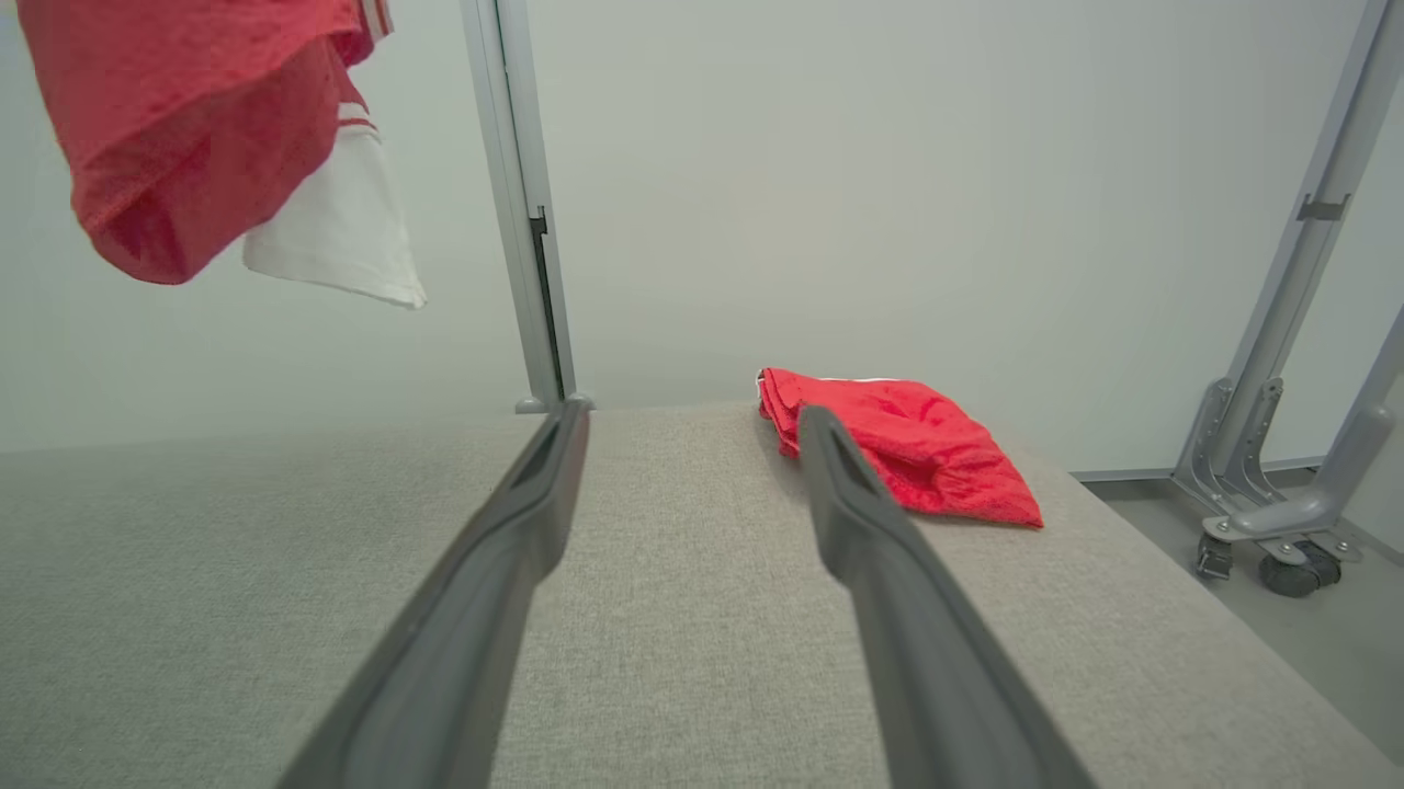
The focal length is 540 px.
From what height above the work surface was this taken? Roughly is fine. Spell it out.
twenty-two centimetres

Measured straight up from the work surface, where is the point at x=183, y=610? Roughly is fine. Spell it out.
zero centimetres

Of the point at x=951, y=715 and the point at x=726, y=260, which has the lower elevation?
the point at x=726, y=260

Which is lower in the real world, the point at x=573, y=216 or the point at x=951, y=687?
the point at x=573, y=216

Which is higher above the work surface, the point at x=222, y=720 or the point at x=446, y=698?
the point at x=446, y=698

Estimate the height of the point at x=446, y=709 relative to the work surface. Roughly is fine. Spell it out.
sixteen centimetres

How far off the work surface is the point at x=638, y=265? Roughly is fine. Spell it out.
four centimetres

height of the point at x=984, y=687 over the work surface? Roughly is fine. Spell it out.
sixteen centimetres

